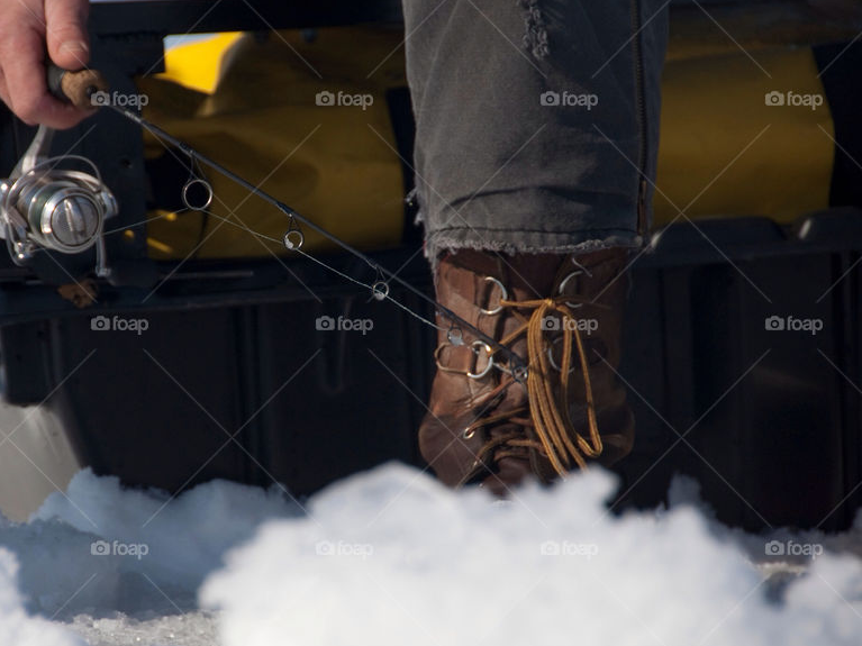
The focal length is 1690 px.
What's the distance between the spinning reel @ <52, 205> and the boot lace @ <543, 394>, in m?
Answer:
0.41 m
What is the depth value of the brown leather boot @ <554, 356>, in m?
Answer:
1.34 m
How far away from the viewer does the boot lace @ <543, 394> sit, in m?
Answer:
1.32 m
